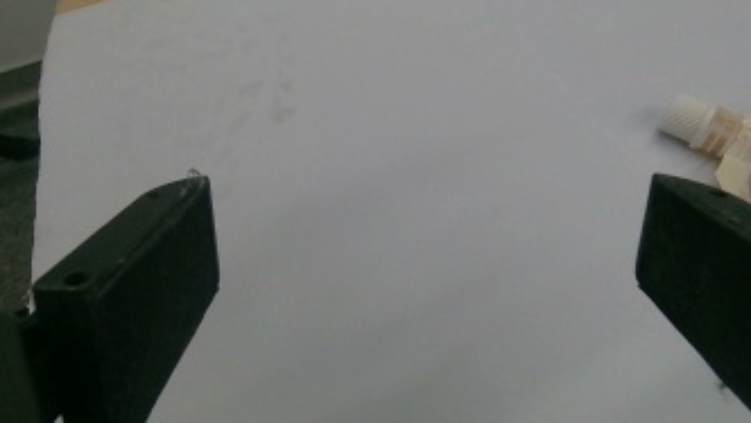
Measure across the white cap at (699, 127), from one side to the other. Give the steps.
Actual size ≈ 2.0 cm
Edge pixels: (690, 146), (712, 102)
Apparent size = sqrt((712 - 690)^2 + (146 - 102)^2) = 49 px
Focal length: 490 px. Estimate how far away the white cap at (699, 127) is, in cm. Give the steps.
Distance from the camera = focal length * actual size / apparent size = 490 * 2.0 / 49 = 20.0 cm
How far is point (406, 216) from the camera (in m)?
0.203
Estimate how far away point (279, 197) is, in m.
0.215
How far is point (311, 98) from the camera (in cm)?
25.7
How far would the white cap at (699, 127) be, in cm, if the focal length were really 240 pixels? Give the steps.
Distance from the camera = focal length * actual size / apparent size = 240 * 2.0 / 49 = 9.8 cm
